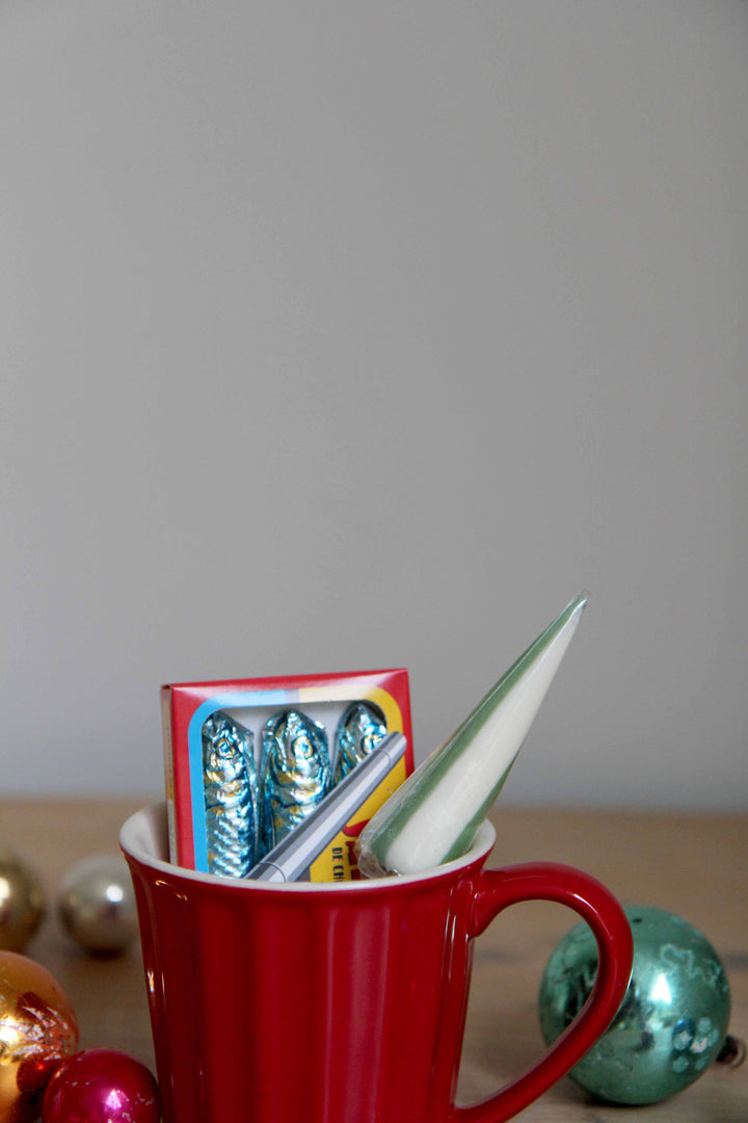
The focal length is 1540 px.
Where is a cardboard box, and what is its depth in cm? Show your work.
Location: (256, 717)
Endpoints: (166, 776), (408, 713)
Size in the image = sqrt((408 - 166)^2 + (776 - 713)^2) = 250 px
Physical size: about 6.5 cm
Depth = focal length * physical size / size in the image = 1540 * 6.5 / 250 = 40.0 cm
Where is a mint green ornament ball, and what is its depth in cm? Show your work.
Location: (646, 1013)
Endpoints: (604, 1098), (679, 918)
Size in the image = sqrt((679 - 604)^2 + (1098 - 918)^2) = 195 px
Physical size: about 5.5 cm
Depth = focal length * physical size / size in the image = 1540 * 5.5 / 195 = 43.4 cm
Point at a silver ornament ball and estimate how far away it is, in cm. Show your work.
Location: (99, 906)
Endpoints: (94, 857), (104, 955)
Size in the image = sqrt((104 - 94)^2 + (955 - 857)^2) = 99 px
Physical size: about 3.4 cm
Depth = focal length * physical size / size in the image = 1540 * 3.4 / 99 = 52.9 cm
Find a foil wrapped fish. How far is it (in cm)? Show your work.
Location: (230, 797)
Endpoints: (224, 713), (235, 876)
Size in the image = sqrt((235 - 224)^2 + (876 - 713)^2) = 163 px
Physical size: about 4.3 cm
Depth = focal length * physical size / size in the image = 1540 * 4.3 / 163 = 40.6 cm
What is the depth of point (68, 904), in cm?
52.9
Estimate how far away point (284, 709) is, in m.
0.409
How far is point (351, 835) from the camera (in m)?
0.401
